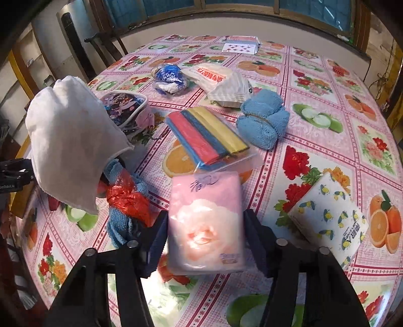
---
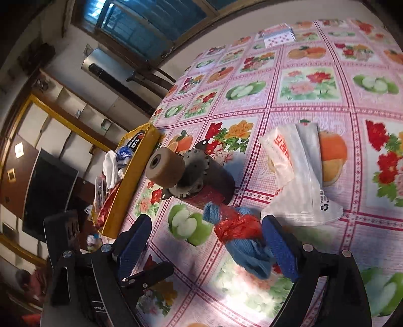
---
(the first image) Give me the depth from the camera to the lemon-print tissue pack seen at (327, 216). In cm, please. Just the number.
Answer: 8.9
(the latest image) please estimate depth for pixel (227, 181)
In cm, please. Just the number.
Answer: 17.0
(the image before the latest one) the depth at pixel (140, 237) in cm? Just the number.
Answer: 8.2
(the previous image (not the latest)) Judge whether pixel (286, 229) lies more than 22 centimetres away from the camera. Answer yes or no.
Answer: no
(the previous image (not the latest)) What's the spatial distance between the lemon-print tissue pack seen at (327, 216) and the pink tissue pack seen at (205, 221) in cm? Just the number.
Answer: 9.5
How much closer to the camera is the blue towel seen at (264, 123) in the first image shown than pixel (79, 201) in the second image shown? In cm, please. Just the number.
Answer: 150.2
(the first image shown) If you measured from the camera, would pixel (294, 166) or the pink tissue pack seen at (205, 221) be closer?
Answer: pink tissue pack seen at (205, 221)
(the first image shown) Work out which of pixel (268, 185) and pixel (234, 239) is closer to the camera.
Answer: pixel (234, 239)
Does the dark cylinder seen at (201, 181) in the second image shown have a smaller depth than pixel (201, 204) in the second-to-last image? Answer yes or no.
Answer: no
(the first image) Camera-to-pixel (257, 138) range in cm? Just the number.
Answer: 14.4
